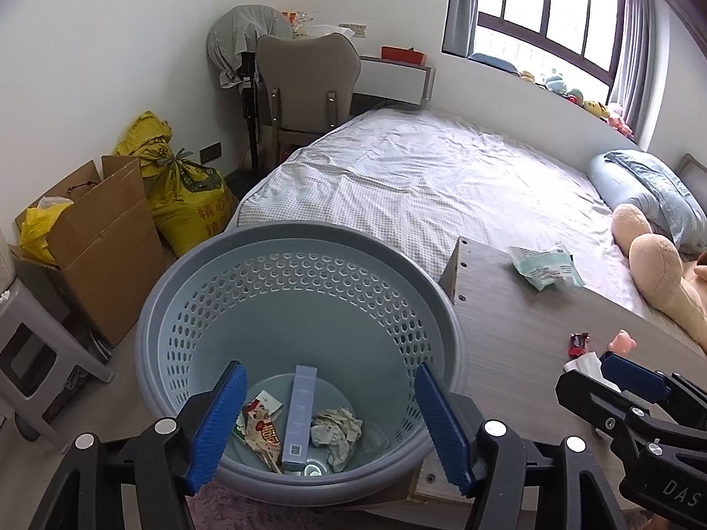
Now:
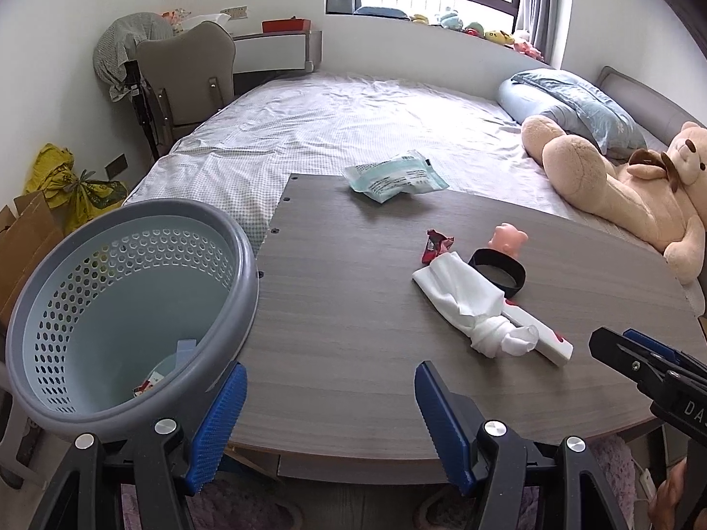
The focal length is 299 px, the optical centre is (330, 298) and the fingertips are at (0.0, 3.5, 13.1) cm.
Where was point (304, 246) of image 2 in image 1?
[486, 320]
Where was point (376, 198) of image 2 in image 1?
[536, 285]
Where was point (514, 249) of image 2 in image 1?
[627, 356]
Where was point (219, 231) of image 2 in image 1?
[413, 283]
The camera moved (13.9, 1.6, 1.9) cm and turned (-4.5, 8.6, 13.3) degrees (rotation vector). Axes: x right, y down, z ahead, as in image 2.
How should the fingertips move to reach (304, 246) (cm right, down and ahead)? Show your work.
Match in image 1: (486, 320)
Lens distortion: too large to triangulate
Depth by eye ≈ 27.1 cm
Right of the camera = (x - centre x) · depth / focal length = (304 - 330) · 27.1 / 299 = -2.4 cm
Down from the camera = (y - centre y) · depth / focal length = (246 - 298) · 27.1 / 299 = -4.7 cm
From the fingertips = (right, down, depth) - fingertips = (-2.4, -4.7, 27.1) - (0.0, 3.5, 13.1) = (-2.4, -8.2, 14.0) cm
Between the fingers? no
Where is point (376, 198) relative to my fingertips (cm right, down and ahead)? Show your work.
Match in image 1: (536, 285)
Lens distortion: too large to triangulate
Depth by eye ≈ 30.9 cm
Right of the camera ≈ 5.0 cm
Down from the camera ≈ -10.8 cm
From the fingertips = (right, down, depth) - fingertips = (5.0, -10.8, 30.9) - (0.0, 3.5, 13.1) = (5.0, -14.3, 17.8) cm
Between the fingers? no
